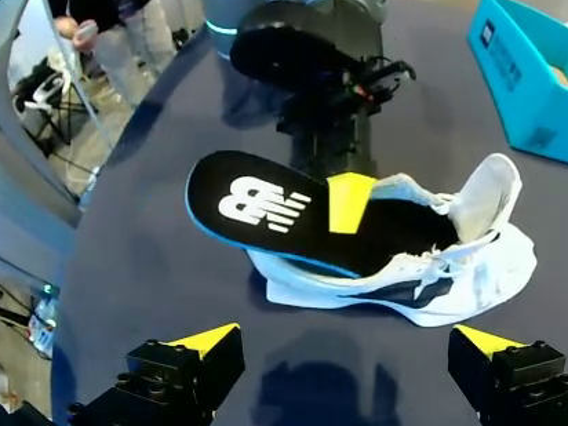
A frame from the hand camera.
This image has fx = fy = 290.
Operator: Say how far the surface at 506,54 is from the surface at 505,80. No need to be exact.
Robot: Approximately 5 cm.
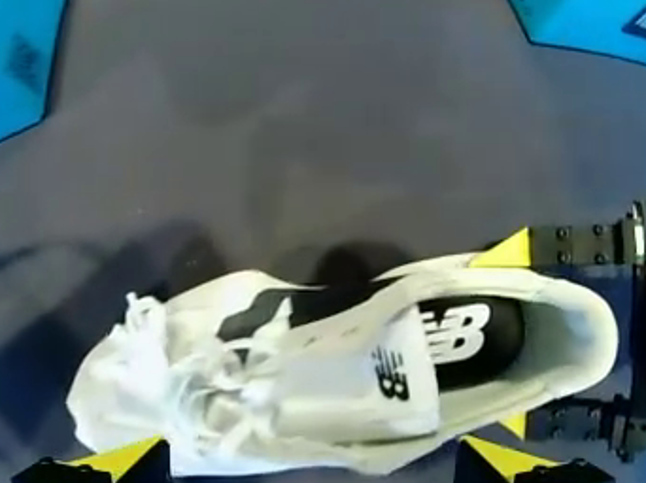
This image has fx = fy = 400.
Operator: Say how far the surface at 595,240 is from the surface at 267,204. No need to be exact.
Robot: Approximately 19 cm.
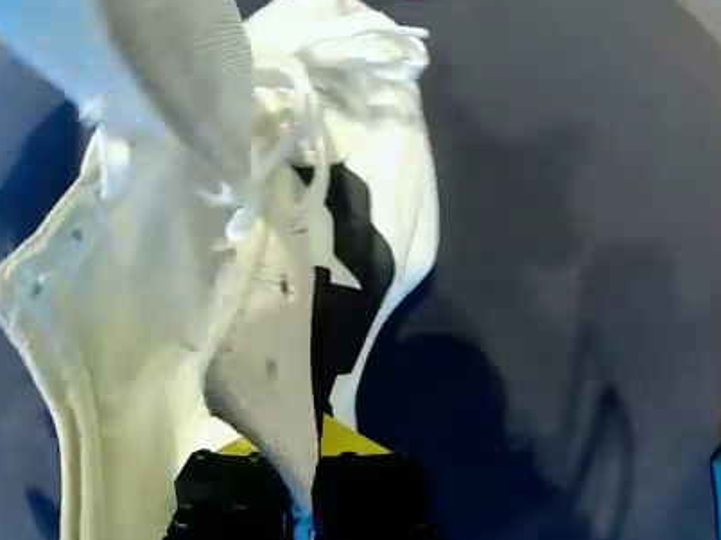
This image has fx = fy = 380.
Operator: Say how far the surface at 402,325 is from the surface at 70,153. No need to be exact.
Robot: Approximately 32 cm.
